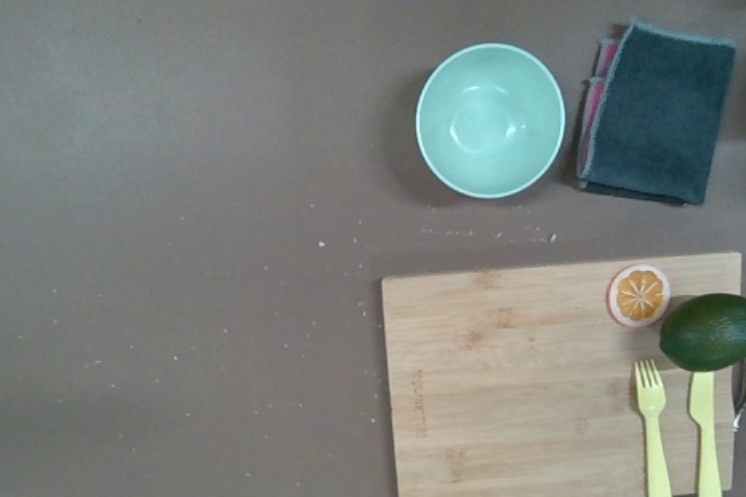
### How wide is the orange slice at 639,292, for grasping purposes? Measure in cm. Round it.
6cm

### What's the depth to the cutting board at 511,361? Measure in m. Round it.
0.57m

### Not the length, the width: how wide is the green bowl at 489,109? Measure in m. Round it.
0.12m

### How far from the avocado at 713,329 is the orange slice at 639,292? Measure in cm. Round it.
7cm

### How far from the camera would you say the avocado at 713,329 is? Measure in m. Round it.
0.51m

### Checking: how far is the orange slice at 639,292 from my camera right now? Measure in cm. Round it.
56cm

